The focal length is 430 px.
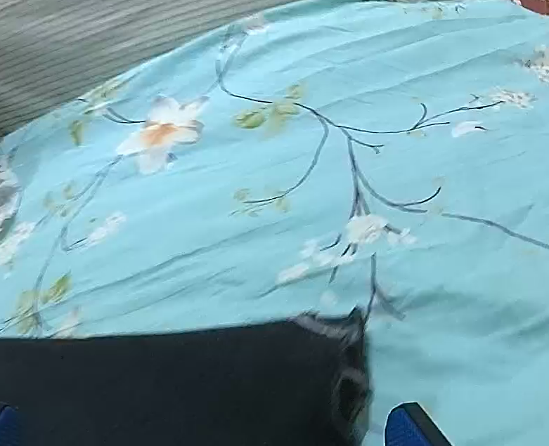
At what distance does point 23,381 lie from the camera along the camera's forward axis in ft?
0.760

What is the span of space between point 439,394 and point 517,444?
44mm

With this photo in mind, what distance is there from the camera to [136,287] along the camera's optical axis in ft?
0.914

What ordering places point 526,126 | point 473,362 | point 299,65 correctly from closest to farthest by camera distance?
point 473,362
point 526,126
point 299,65

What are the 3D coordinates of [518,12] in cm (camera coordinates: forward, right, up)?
(42.0, 30.3, 26.1)

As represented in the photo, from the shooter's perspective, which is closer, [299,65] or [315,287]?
[315,287]

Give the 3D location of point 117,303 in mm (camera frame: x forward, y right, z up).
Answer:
(275, -105, -53)

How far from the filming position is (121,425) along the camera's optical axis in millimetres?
189

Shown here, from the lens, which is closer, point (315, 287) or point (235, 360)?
point (235, 360)

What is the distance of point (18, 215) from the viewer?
42.8 centimetres

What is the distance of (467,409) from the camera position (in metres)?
0.161

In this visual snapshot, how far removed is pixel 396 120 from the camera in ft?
1.096

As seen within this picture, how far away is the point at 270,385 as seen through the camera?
0.596 ft

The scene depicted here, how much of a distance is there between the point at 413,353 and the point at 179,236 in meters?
0.182

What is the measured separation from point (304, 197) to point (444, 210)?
9.4 centimetres

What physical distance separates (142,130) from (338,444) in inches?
14.91

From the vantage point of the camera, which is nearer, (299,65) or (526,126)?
(526,126)

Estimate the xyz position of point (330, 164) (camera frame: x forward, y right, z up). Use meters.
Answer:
(0.314, 0.041, 0.043)

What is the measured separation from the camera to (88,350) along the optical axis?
0.236 meters

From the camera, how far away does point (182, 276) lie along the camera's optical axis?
10.75 inches

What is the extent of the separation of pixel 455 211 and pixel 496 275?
5.3 cm

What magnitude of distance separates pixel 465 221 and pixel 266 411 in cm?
15.6

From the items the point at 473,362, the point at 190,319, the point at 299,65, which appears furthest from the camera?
the point at 299,65
